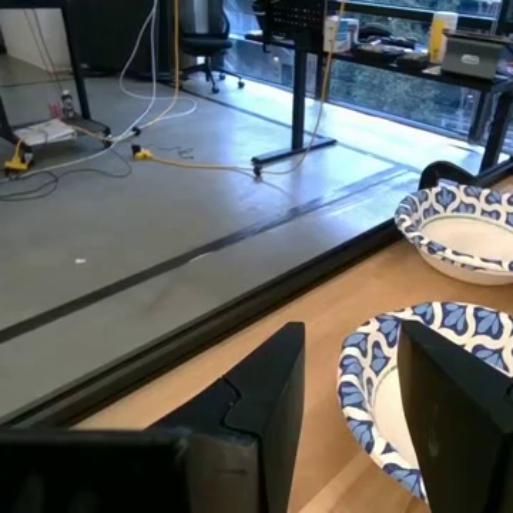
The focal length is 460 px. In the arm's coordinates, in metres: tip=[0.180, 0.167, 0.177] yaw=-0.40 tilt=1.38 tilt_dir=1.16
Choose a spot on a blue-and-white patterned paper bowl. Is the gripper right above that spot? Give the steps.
Blue-and-white patterned paper bowl: at (499, 337)
Where the gripper would land: below the picture
Error right in the picture ≈ 0.151 m
Error up in the picture ≈ 0.202 m
Picture right, in the arm's axes = (cos(yaw), sin(yaw)) = (cos(-0.40), sin(-0.40)) = (0.921, -0.389)
Picture up, in the arm's axes = (-sin(yaw), cos(yaw)) = (0.389, 0.921)
Move = error right × picture right + error up × picture up = 0.151 × (0.921, -0.389) + 0.202 × (0.389, 0.921) = (0.218, 0.127) m
New position = tip + move = (0.180, 0.167) + (0.218, 0.127) = (0.398, 0.294) m
Distance to move = √(0.218² + 0.127²) = 0.252 m
Lined up (within 0.02 m)? 0.252 ≥ 0.02, so no
